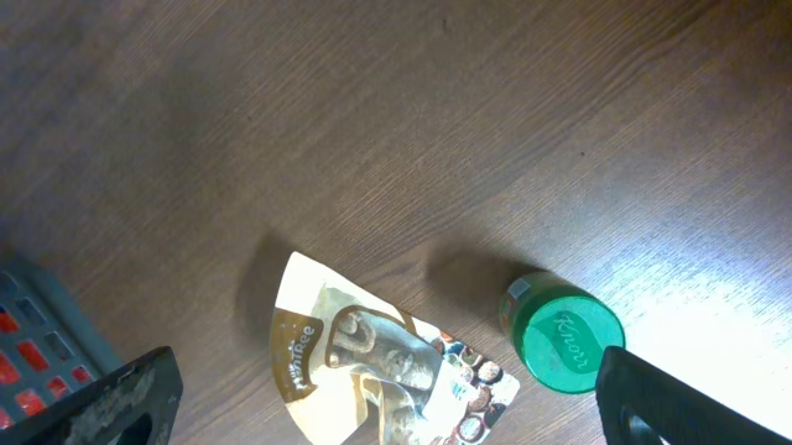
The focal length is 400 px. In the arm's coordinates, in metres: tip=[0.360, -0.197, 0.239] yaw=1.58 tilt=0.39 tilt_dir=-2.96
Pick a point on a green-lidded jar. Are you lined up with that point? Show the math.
Green-lidded jar: at (562, 326)
Where the gripper would land: (414, 248)
Gap right in the picture ≈ 0.096 m
Gap up in the picture ≈ -0.040 m
Picture right, in the arm's axes = (cos(yaw), sin(yaw)) = (cos(1.58), sin(1.58)) = (-0.009, 1.000)
Picture up, in the arm's axes = (-sin(yaw), cos(yaw)) = (-1.000, -0.009)
Move = gap right × picture right + gap up × picture up = 0.096 × (-0.009, 1.000) + (-0.040) × (-1.000, -0.009) = (0.039, 0.096) m
Goal = tip + move = (0.360, -0.197) + (0.039, 0.096) = (0.399, -0.101) m
Distance to move = √(0.039² + 0.096²) = 0.104 m
Lined up (within 0.02 m)? 0.104 ≥ 0.02, so no
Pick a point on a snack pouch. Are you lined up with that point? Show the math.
Snack pouch: at (359, 354)
Where the gripper would land: (414, 248)
Gap right in the picture ≈ -0.042 m
Gap up in the picture ≈ -0.080 m
Picture right, in the arm's axes = (cos(yaw), sin(yaw)) = (cos(1.58), sin(1.58)) = (-0.009, 1.000)
Picture up, in the arm's axes = (-sin(yaw), cos(yaw)) = (-1.000, -0.009)
Move = gap right × picture right + gap up × picture up = -0.042 × (-0.009, 1.000) + (-0.080) × (-1.000, -0.009) = (0.080, -0.041) m
Goal = tip + move = (0.360, -0.197) + (0.080, -0.041) = (0.440, -0.238) m
Distance to move = √(0.080² + (-0.041)²) = 0.090 m
Lined up (within 0.02 m)? 0.090 ≥ 0.02, so no
